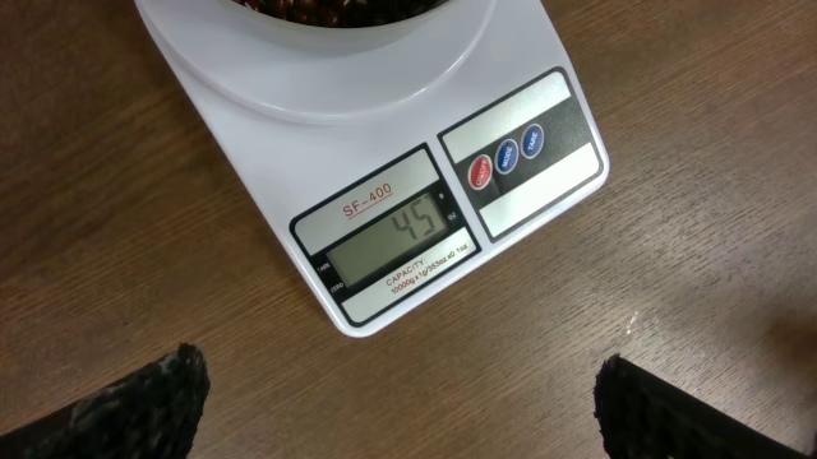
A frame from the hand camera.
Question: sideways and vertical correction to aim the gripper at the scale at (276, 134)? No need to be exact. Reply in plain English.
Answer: The sideways and vertical offset from the gripper's axis to the scale is 52mm left and 34mm up.

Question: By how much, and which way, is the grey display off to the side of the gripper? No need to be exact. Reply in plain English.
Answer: With respect to the gripper tips, the lateral displacement of the grey display is 8mm left.

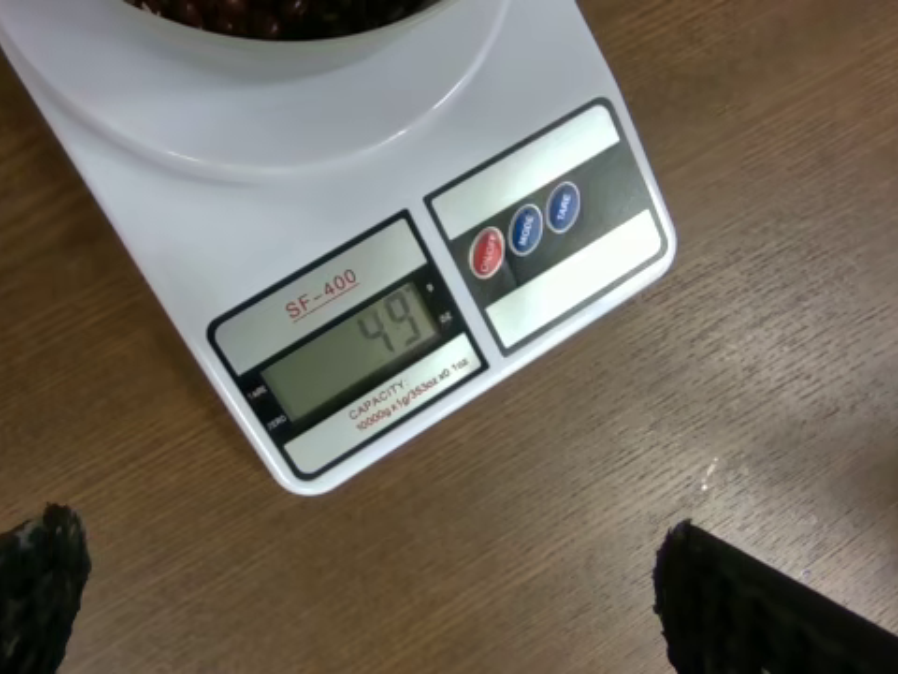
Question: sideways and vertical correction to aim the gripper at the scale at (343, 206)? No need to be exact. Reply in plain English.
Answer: The sideways and vertical offset from the gripper's axis to the scale is 11mm left and 30mm up.

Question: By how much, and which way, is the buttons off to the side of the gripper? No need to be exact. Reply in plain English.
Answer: With respect to the gripper tips, the lateral displacement of the buttons is 45mm right.

